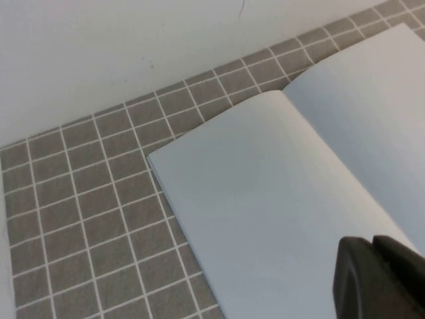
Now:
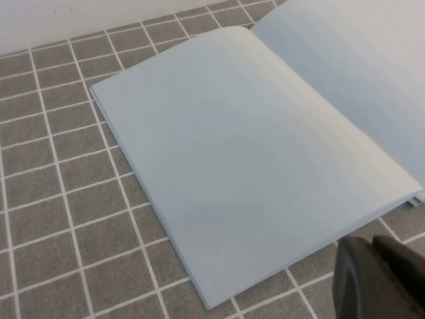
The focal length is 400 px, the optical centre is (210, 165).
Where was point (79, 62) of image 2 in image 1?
[135, 128]
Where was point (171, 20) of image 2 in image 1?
[211, 77]
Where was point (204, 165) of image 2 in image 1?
[244, 237]
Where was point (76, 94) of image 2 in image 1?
[137, 163]
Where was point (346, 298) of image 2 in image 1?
on the gripper
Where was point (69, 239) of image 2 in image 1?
[143, 304]
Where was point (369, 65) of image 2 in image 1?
[389, 135]
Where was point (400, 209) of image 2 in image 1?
hidden
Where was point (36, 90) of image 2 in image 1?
[104, 160]
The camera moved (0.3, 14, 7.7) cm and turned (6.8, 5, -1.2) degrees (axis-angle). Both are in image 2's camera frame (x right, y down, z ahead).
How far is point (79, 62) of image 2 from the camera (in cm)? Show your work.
Same point in image 1: (135, 128)
Lens distortion: small
With the camera's turn undone = (135, 128) rotated by (-6.8, -5, 1.2) degrees = (99, 173)
Shift in y = 173 - 62 = 111 px
Pixels from centre = 173 - 165 = 8 px
Depth = (focal length * move down - pixels from centre * move ahead) / shift = (400 * 14 - 8 * 7.7) / 111 = (5600 - 61.6) / 111 = 5538.4 / 111 = 49.9 cm
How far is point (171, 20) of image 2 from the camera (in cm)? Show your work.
Same point in image 1: (211, 77)
Lens distortion: small
With the camera's turn undone = (211, 77) rotated by (-6.8, -5, 1.2) degrees = (178, 125)
Shift in y = 125 - 20 = 105 px
Pixels from centre = 125 - 165 = -40 px
Depth = (focal length * move down - pixels from centre * move ahead) / shift = (400 * 14 - (-40) * 7.7) / 105 = (5600 - (-308)) / 105 = 5908 / 105 = 56.3 cm
